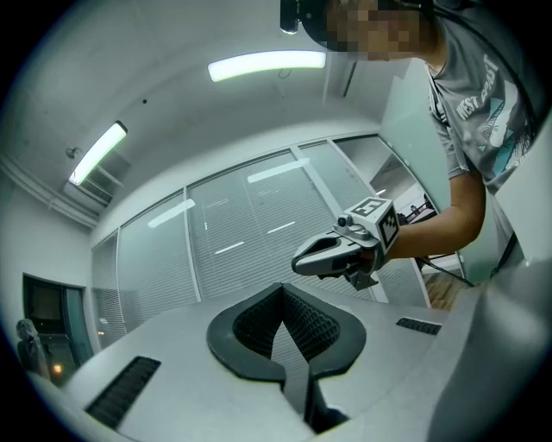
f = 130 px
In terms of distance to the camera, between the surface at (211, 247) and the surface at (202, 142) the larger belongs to the surface at (202, 142).
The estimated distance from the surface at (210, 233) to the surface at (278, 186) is 75 centimetres.
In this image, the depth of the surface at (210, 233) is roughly 107 centimetres.
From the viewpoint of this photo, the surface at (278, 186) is 120 centimetres away.
